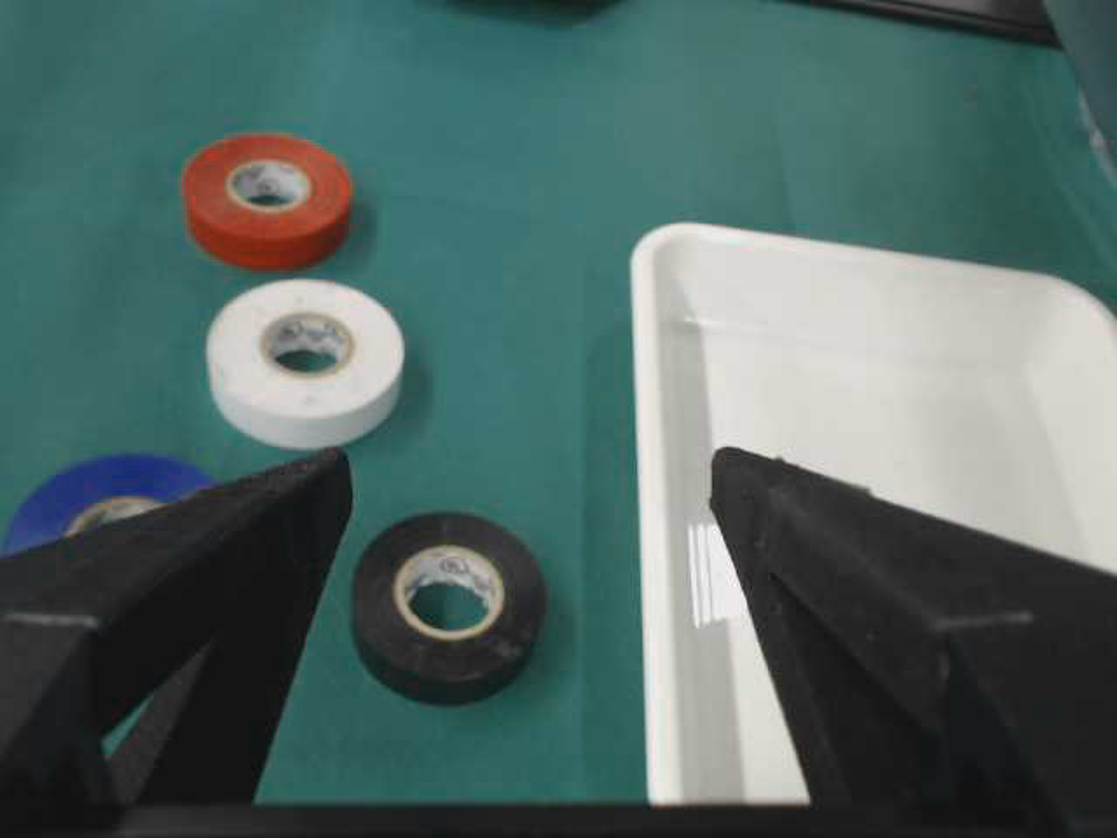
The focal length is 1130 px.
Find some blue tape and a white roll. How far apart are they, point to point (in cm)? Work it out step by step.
Blue tape: at (126, 475), depth ≈ 38.7 cm
White roll: at (311, 318), depth ≈ 45.1 cm
Difference in the image plane ≈ 7.8 cm
Depth difference = 45.1 - 38.7 = 6.4 cm
Straight-line distance = sqrt(difference in the image plane^2 + depth difference^2) = sqrt(7.8^2 + 6.4^2) = 10.1 cm
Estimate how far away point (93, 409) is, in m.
0.424
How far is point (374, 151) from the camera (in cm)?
55.7
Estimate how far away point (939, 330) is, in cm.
52.2
